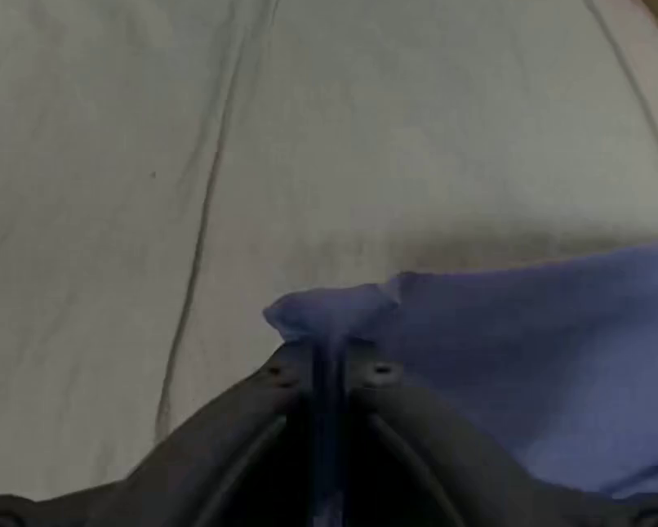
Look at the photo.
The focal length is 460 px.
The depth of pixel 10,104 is 259 mm.
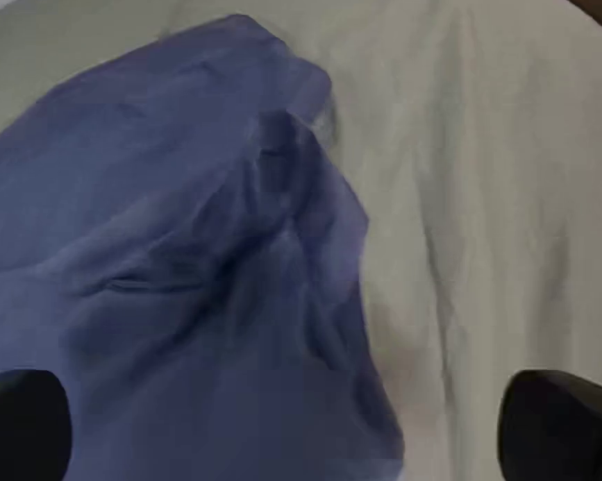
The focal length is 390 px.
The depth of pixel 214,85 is 268 mm.
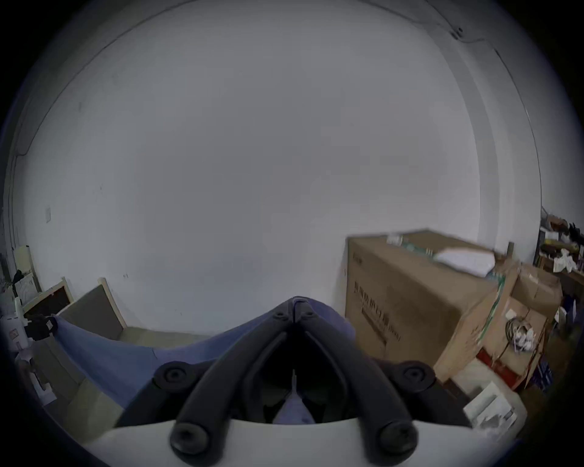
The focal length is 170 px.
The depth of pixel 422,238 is 712 mm.
